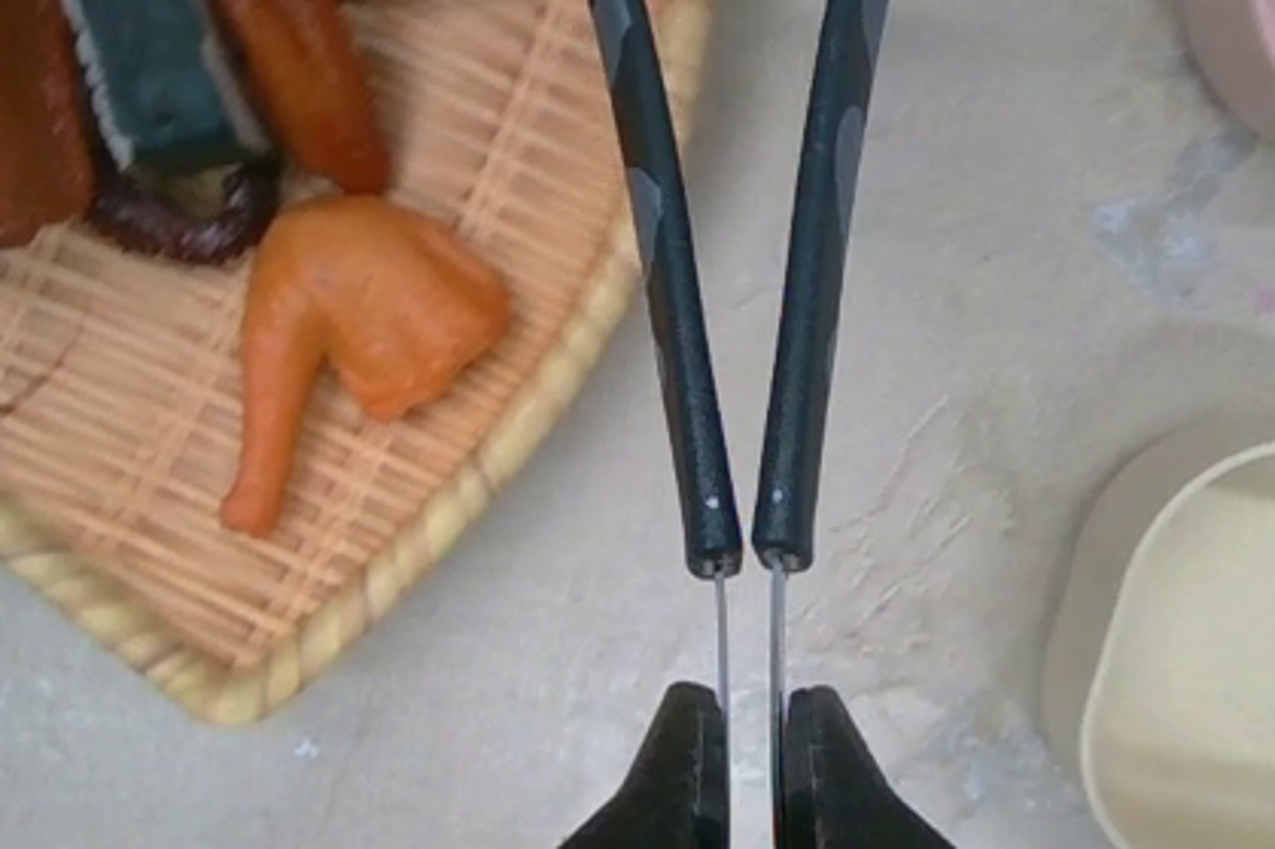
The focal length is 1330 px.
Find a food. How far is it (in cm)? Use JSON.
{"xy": [372, 299], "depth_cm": 25.5}
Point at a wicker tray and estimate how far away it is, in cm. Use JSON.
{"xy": [25, 369], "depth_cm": 26.5}
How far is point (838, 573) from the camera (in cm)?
31.1
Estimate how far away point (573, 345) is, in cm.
26.8
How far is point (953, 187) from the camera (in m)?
0.294
